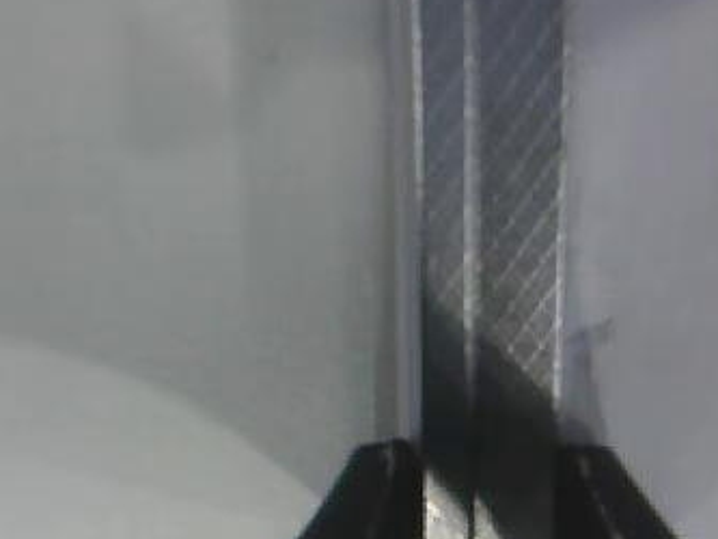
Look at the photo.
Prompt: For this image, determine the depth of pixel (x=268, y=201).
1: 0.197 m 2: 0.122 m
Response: 2

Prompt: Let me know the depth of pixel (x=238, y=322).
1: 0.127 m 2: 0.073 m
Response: 1

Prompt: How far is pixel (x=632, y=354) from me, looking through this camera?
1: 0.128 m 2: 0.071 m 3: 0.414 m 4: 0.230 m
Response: 1

